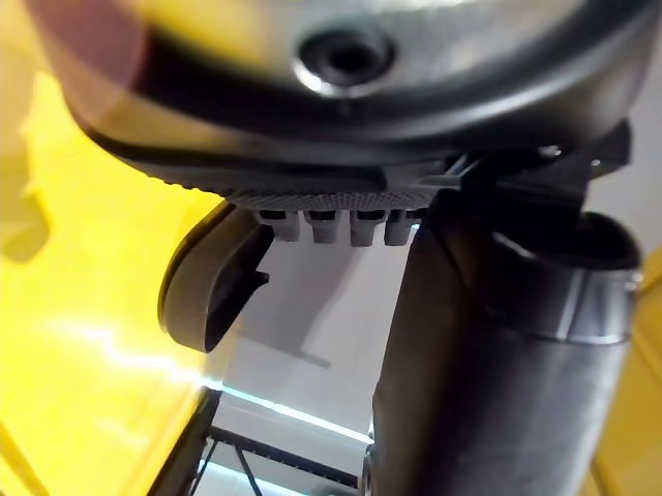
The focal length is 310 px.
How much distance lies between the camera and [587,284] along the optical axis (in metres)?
0.046

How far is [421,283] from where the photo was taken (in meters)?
0.068

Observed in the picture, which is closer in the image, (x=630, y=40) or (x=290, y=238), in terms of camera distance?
(x=630, y=40)

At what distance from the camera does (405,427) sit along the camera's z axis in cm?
6.9

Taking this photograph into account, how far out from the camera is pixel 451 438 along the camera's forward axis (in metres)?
0.058

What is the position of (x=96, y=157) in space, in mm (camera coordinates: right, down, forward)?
(-109, -47, 136)

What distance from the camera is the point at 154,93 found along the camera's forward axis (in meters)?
0.047

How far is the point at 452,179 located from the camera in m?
0.064

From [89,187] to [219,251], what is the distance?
0.130 meters

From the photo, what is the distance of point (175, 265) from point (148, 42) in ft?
0.811

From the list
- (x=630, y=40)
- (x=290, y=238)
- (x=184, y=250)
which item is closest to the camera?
(x=630, y=40)

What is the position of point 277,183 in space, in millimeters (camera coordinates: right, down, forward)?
(-14, -17, 65)

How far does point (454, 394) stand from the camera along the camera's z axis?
0.188 feet

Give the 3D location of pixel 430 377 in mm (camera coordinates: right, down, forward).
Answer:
(17, 23, 62)

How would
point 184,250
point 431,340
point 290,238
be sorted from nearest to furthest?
point 431,340
point 290,238
point 184,250

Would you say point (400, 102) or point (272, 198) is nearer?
point (400, 102)

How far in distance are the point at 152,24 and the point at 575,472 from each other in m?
0.097

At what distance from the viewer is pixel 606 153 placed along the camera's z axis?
6.0 cm

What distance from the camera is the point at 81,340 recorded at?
0.585 ft

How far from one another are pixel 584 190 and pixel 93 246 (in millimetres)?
198
